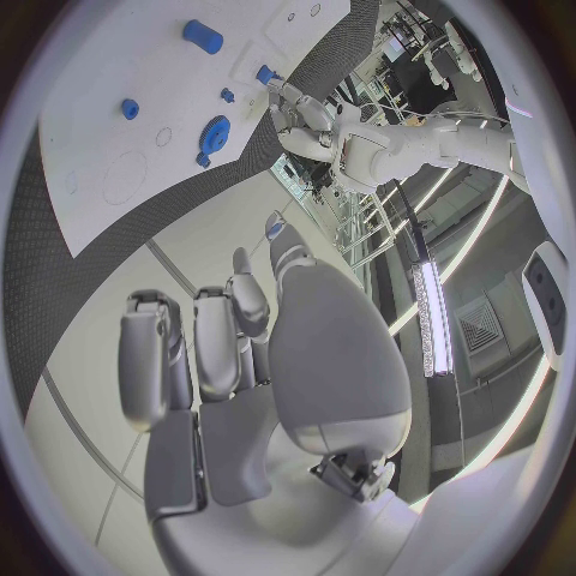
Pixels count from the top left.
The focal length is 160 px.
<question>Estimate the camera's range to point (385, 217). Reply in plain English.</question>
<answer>Point (385, 217) sits 111.7 centimetres from the camera.</answer>
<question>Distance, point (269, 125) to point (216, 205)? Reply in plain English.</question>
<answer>The distance from point (269, 125) to point (216, 205) is 78.4 centimetres.</answer>
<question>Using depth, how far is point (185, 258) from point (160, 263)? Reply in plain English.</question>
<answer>As the crow flies, point (185, 258) to point (160, 263) is 18.6 centimetres.</answer>
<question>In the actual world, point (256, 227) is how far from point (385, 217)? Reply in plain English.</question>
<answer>In the real scene, point (256, 227) and point (385, 217) are separated by 103.8 centimetres, point to point.</answer>
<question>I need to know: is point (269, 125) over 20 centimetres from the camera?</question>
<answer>Yes</answer>
